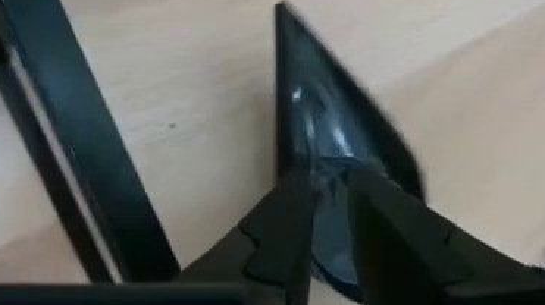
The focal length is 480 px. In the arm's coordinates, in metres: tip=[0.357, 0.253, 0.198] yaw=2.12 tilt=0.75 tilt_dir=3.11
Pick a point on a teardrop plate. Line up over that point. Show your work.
Teardrop plate: pixel (323, 113)
Where the gripper would land: (248, 202)
Offset right in the image ≈ 0.010 m
Offset up in the image ≈ 0.023 m
Image right, in the arm's axes = (cos(yaw), sin(yaw)) = (cos(2.12), sin(2.12)) = (-0.522, 0.853)
Image up, in the arm's axes = (-sin(yaw), cos(yaw)) = (-0.853, -0.522)
Move = offset right · image right + offset up · image up = 0.010 · (-0.522, 0.853) + 0.023 · (-0.853, -0.522) = (-0.025, -0.003) m
Target = tip + move = (0.357, 0.253) + (-0.025, -0.003) = (0.332, 0.250) m
Length of the move = √((-0.025)² + (-0.003)²) = 0.025 m
Lined up already (within 0.02 m)? 0.025 ≥ 0.02, so no
